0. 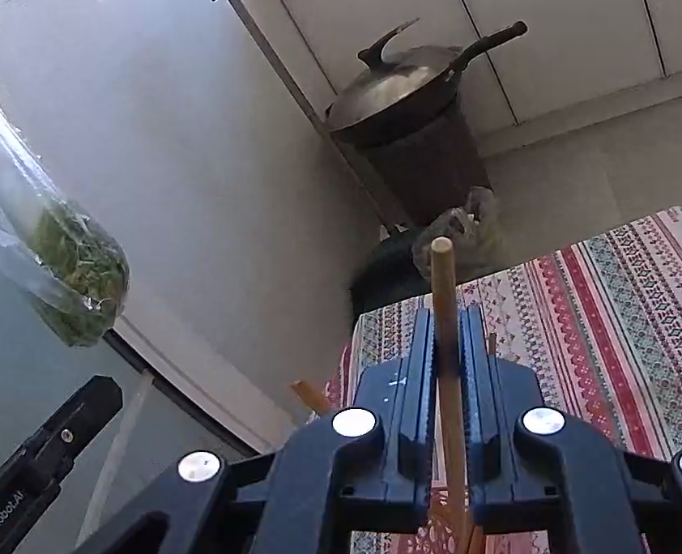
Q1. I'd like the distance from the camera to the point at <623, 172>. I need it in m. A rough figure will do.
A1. Estimated at 0.95 m.

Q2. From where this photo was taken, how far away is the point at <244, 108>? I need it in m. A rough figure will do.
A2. That's 0.92 m.

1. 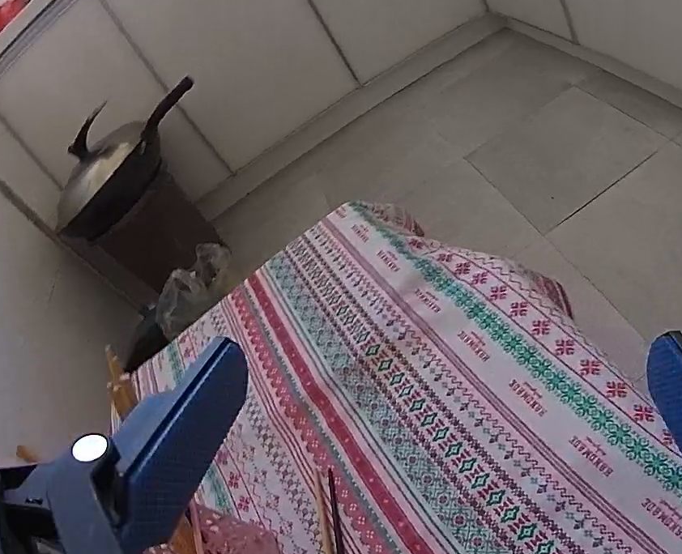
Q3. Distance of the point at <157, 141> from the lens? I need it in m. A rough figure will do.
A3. The point at <157, 141> sits about 0.99 m away.

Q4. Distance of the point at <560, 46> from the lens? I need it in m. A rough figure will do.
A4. Around 0.98 m.

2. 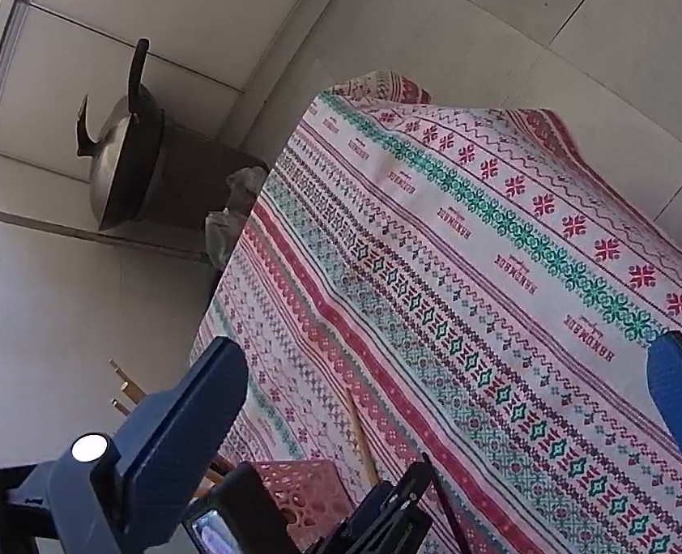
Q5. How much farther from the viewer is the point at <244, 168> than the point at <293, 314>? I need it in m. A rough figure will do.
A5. by 0.64 m

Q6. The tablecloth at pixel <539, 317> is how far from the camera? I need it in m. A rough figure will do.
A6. Estimated at 0.30 m.

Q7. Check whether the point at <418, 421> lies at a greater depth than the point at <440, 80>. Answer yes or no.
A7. No

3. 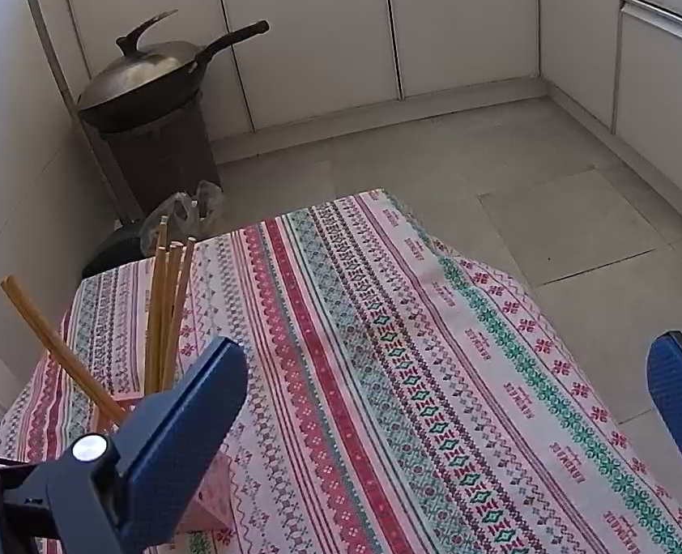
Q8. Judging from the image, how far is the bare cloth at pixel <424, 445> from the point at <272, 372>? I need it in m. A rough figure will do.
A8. 0.16 m

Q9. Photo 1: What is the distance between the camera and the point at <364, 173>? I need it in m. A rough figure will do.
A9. Close to 1.13 m.

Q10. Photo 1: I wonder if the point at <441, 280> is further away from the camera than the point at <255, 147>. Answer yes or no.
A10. No

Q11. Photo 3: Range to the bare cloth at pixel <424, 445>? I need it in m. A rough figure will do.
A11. Somewhere near 0.38 m.

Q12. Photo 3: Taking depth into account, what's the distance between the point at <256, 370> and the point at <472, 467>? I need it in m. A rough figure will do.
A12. 0.22 m or so.

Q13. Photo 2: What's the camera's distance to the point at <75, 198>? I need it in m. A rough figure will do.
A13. Close to 1.17 m.

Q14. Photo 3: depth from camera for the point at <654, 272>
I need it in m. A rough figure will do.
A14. 0.76 m, roughly.

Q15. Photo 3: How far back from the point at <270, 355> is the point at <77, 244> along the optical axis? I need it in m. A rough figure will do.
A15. Roughly 0.53 m.

